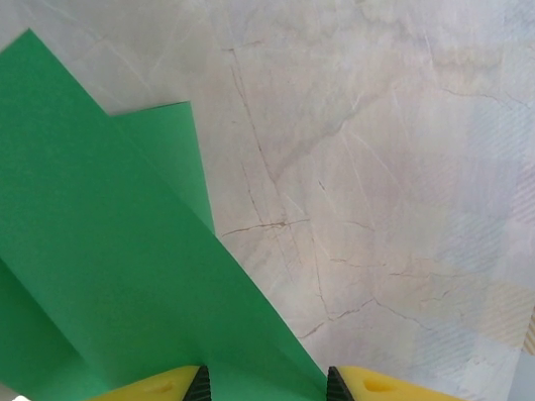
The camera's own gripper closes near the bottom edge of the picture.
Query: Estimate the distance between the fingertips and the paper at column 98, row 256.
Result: Approximately 4.9cm.
